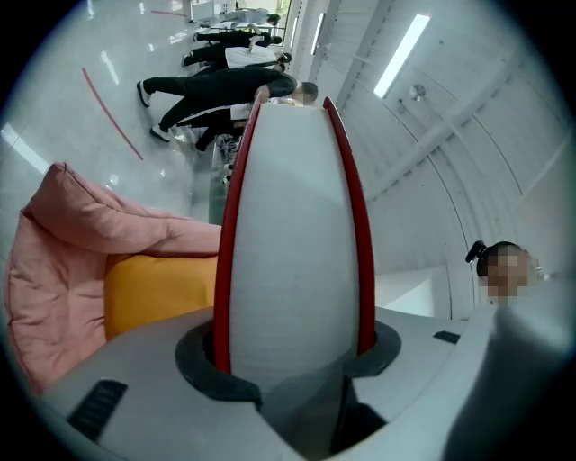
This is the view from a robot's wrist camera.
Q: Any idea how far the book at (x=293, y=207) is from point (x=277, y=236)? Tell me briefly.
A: 17 mm
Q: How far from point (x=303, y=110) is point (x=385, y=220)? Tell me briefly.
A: The distance is about 2310 mm.
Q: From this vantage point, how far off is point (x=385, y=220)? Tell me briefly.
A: Roughly 1847 mm.
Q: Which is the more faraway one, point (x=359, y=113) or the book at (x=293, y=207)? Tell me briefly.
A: Probably point (x=359, y=113).
